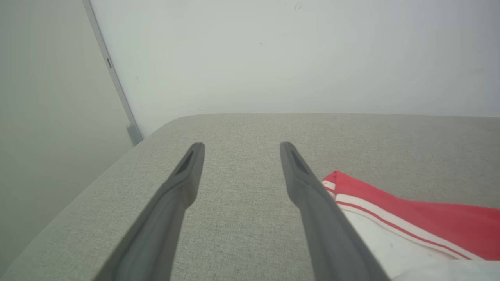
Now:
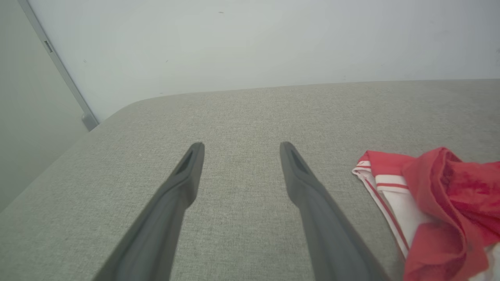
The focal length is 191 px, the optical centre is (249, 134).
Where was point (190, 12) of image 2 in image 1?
[235, 42]
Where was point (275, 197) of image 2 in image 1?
hidden
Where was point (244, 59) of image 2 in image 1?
[279, 85]
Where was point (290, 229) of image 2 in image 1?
hidden
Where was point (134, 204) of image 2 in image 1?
[192, 208]
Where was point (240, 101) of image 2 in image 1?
[278, 125]
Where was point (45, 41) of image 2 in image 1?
[106, 58]
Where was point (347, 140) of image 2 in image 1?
[383, 169]
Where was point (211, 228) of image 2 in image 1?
[261, 236]
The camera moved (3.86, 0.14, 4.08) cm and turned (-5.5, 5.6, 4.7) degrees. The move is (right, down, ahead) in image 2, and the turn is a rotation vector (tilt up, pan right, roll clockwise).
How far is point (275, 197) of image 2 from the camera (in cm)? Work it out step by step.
Same point in image 1: hidden, so can't triangulate
Estimated depth: about 20.5 cm
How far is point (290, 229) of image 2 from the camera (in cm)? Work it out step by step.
Same point in image 1: hidden, so can't triangulate
Estimated depth: about 17.9 cm
